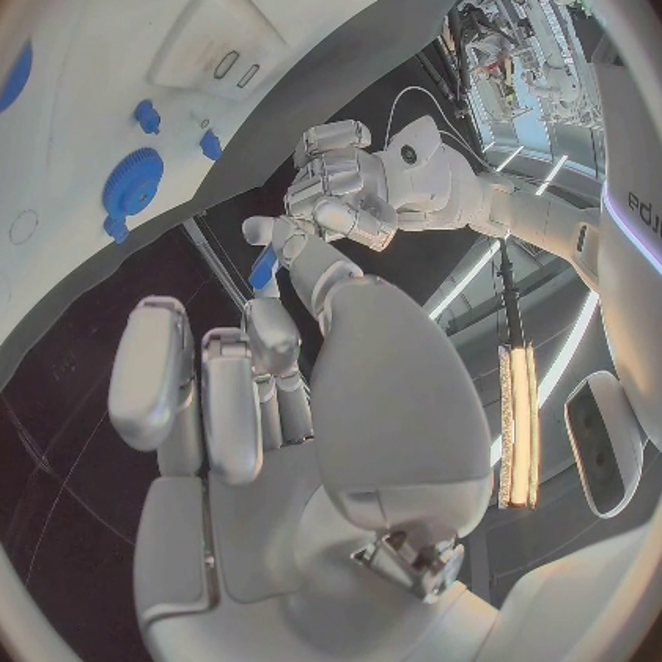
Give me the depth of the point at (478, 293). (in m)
2.972
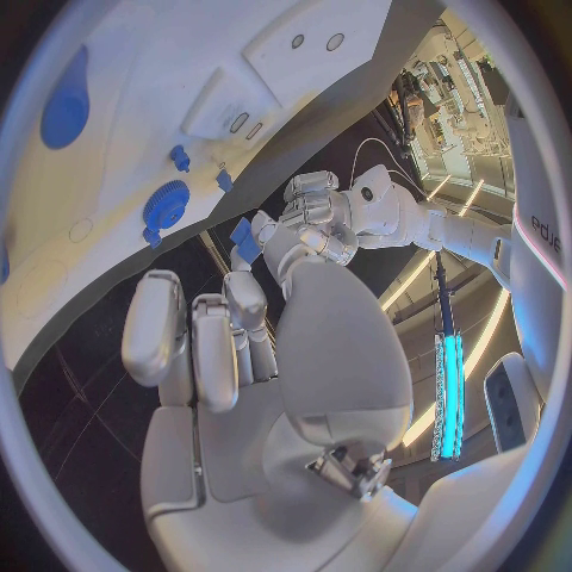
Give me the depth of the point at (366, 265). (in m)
1.260
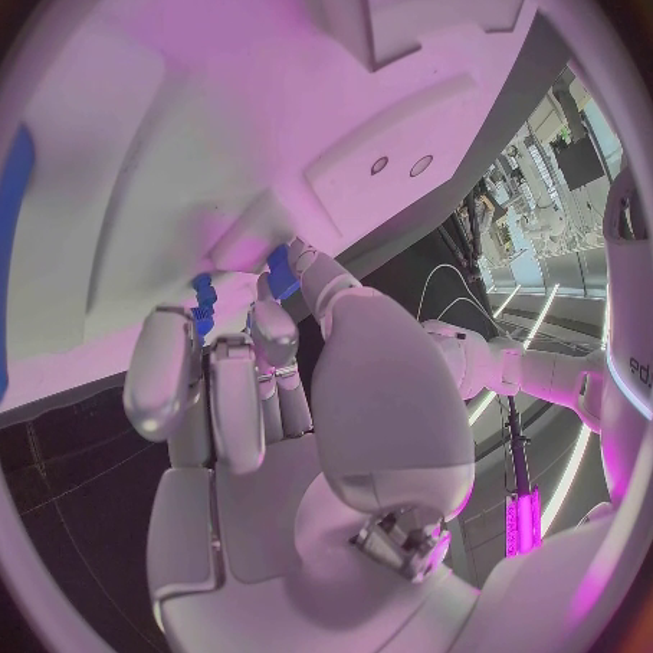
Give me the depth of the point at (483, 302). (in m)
0.615
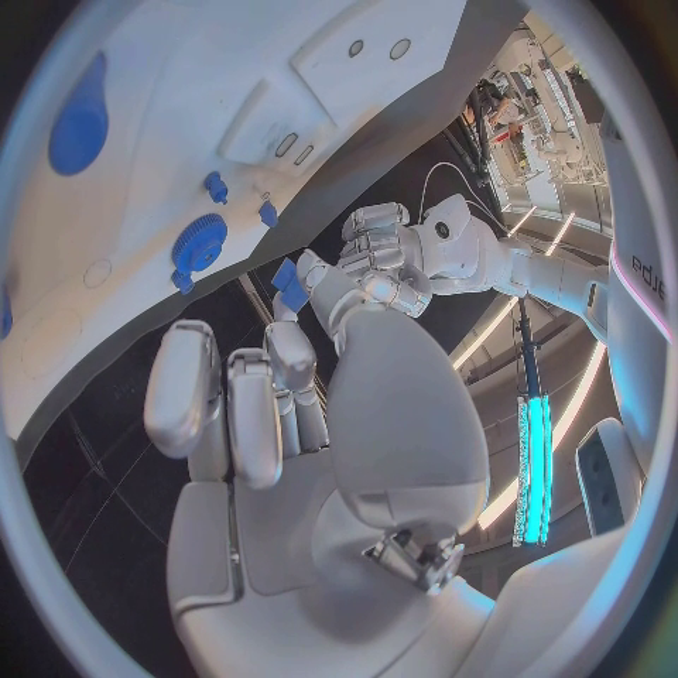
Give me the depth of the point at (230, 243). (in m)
0.227
